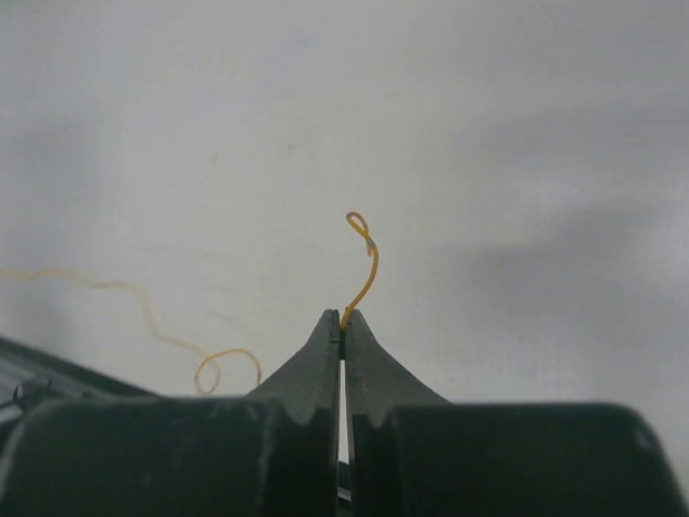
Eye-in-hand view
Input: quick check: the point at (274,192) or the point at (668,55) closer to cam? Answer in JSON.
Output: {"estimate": "point at (668,55)"}
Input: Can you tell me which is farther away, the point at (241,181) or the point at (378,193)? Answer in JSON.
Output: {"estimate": "point at (241,181)"}
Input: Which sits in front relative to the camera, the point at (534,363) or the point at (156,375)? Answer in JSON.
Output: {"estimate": "point at (534,363)"}
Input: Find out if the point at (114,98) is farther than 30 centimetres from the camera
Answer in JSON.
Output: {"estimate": true}
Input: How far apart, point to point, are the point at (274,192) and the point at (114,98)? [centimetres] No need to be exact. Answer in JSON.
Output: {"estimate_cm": 21}
